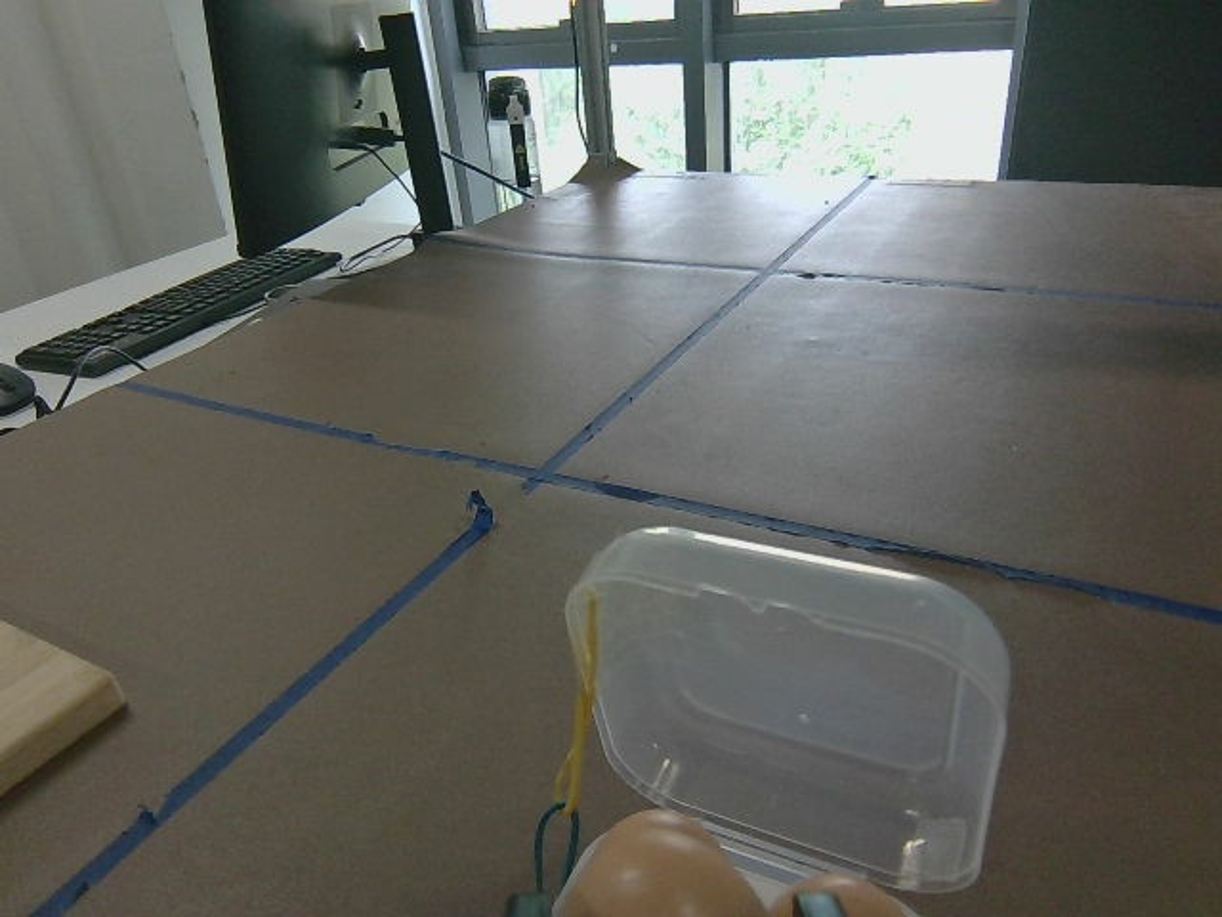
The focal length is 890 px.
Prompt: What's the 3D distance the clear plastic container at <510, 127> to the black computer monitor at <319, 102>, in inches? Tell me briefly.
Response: 13.9 inches or so.

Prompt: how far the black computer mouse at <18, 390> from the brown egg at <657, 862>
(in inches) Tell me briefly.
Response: approx 40.6 inches

